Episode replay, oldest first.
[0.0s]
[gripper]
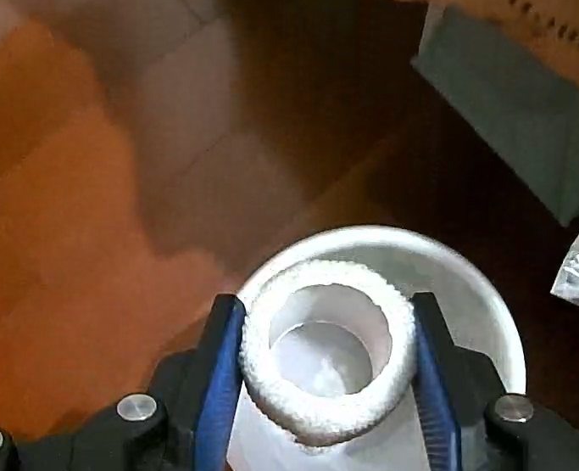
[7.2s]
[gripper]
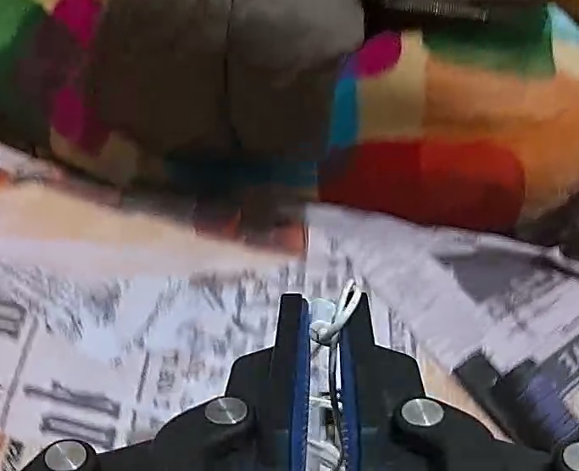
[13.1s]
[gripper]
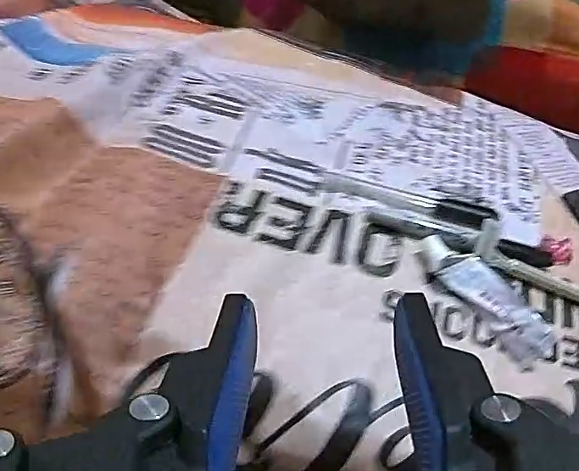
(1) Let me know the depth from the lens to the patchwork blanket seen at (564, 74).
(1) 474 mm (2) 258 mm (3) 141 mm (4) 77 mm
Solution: (1) 474 mm
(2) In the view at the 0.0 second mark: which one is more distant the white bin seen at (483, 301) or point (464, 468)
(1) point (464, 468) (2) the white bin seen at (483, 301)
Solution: (2) the white bin seen at (483, 301)
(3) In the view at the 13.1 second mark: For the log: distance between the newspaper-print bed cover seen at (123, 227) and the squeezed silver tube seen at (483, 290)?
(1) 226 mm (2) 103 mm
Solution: (1) 226 mm
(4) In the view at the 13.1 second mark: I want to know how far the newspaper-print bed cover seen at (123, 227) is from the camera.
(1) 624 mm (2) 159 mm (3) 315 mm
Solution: (3) 315 mm
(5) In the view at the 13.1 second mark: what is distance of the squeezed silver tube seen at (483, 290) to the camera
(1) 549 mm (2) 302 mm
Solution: (2) 302 mm
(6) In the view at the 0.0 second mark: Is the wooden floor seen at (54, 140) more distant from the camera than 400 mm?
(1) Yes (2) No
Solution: (1) Yes
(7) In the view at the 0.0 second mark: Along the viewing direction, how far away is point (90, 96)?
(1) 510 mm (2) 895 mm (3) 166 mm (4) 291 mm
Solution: (1) 510 mm
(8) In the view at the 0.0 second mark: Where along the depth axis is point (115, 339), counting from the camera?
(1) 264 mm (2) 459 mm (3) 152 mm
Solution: (2) 459 mm
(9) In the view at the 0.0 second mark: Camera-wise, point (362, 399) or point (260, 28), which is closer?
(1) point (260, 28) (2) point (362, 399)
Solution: (2) point (362, 399)
